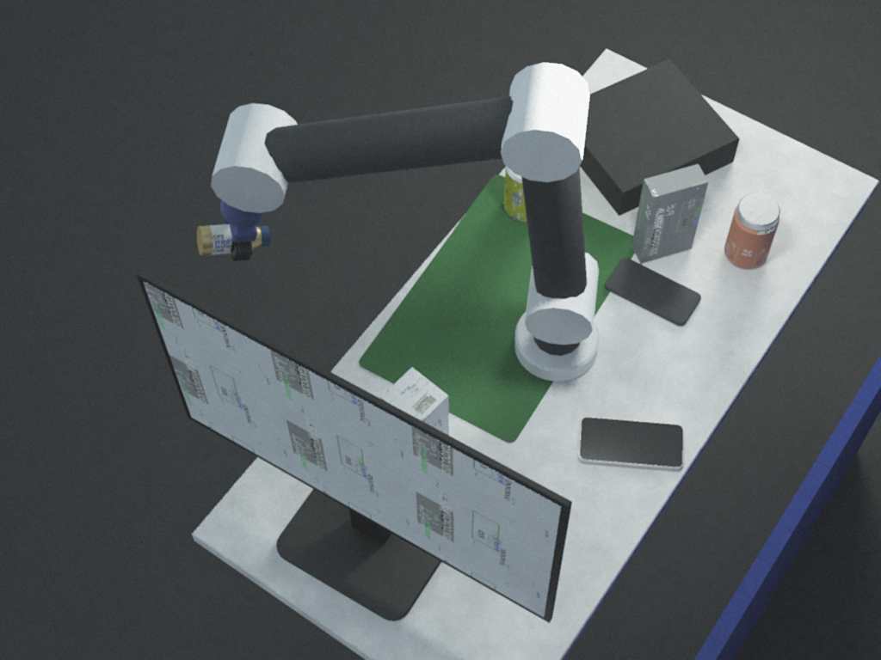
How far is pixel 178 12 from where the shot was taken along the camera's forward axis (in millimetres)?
3652

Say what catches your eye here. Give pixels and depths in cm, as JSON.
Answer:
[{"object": "bottle", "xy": [223, 239], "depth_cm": 195.1}, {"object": "monitor", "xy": [362, 471], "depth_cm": 171.5}]

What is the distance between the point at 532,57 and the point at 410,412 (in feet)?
6.133

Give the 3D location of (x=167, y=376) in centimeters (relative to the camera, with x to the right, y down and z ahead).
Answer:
(-61.9, 10.6, 304.6)

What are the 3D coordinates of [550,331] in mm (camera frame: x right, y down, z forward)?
(161, 2, 1970)

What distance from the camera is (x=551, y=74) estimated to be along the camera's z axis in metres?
1.642

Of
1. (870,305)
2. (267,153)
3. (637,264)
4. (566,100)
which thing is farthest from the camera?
(870,305)

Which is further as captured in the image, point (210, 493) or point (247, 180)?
point (210, 493)

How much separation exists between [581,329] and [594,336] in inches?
4.89

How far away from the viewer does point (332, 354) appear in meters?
3.072

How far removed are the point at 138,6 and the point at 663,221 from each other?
208.2 cm

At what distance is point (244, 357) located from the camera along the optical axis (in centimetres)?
163.7

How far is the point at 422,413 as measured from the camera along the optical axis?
190.2 cm

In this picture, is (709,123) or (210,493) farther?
(210,493)

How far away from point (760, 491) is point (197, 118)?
1686 millimetres

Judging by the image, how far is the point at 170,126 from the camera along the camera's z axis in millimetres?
3438

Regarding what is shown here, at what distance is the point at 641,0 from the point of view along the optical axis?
11.995ft

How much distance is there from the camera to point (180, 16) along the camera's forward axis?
3644mm
